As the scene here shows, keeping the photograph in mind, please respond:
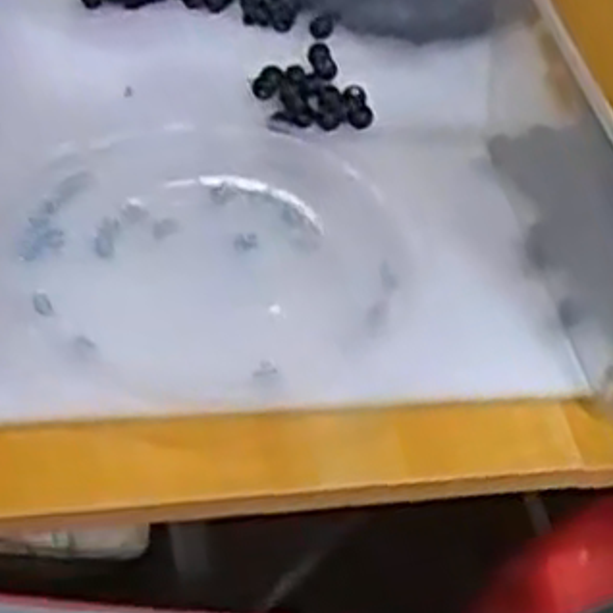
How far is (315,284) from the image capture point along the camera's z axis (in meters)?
0.722

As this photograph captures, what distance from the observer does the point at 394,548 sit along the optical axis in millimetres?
1015

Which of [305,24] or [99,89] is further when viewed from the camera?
[305,24]

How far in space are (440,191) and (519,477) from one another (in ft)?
0.686

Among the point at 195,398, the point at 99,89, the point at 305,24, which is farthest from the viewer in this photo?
the point at 305,24

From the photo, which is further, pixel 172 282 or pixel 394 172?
pixel 394 172

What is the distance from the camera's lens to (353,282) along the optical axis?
2.365ft

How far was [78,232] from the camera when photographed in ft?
2.413

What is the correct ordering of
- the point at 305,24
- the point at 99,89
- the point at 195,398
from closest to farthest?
the point at 195,398
the point at 99,89
the point at 305,24

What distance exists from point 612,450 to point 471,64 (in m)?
0.324

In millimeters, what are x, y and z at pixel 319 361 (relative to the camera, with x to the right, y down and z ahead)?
(6, 28, 676)

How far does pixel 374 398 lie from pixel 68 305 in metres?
0.166

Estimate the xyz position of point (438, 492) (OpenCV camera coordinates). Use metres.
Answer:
(0.065, 0.091, 0.651)

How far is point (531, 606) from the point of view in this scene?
708 millimetres

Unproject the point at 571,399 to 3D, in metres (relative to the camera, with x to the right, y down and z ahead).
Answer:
(0.136, 0.048, 0.684)

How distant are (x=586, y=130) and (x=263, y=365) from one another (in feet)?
0.883

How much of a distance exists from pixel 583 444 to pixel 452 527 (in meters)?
0.346

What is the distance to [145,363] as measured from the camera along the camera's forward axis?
0.678 m

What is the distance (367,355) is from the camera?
677mm

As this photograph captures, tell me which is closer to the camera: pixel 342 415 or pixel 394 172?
pixel 342 415

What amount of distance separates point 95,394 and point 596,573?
275 mm

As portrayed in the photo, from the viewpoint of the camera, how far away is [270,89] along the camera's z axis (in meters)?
0.842

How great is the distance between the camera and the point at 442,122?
2.780 feet
